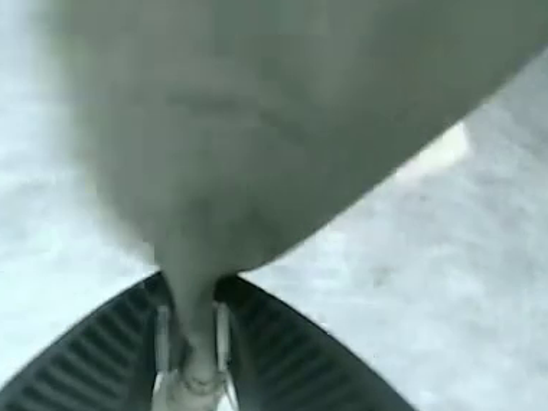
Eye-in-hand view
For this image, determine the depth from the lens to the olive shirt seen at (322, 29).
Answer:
16.2 centimetres or so.
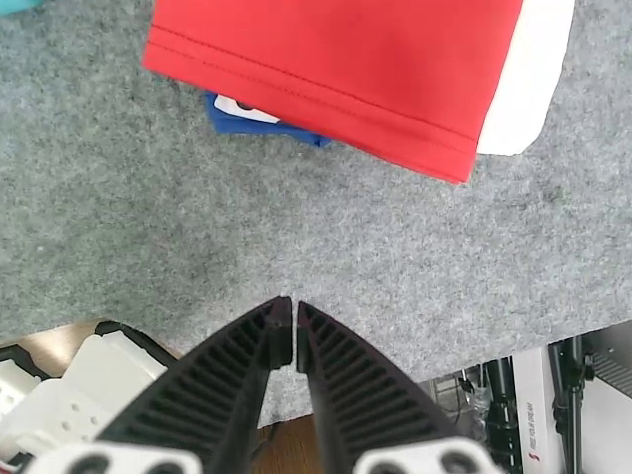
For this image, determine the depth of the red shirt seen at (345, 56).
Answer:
16.9 centimetres or so.
